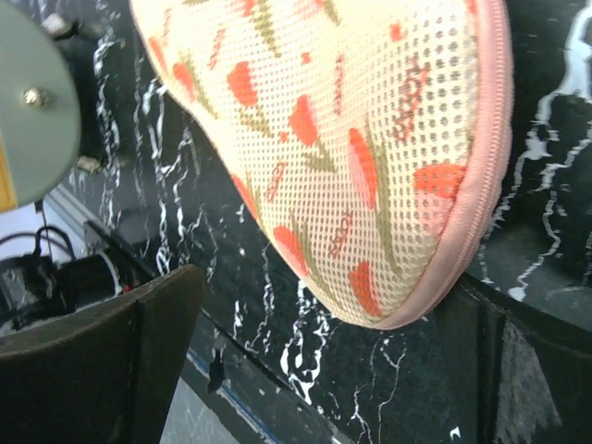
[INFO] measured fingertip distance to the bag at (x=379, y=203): 4cm.
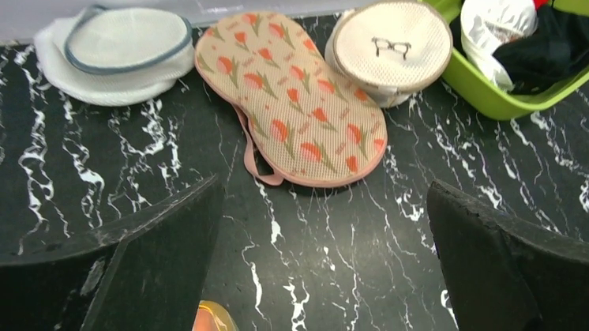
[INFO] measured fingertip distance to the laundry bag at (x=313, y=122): 30cm.
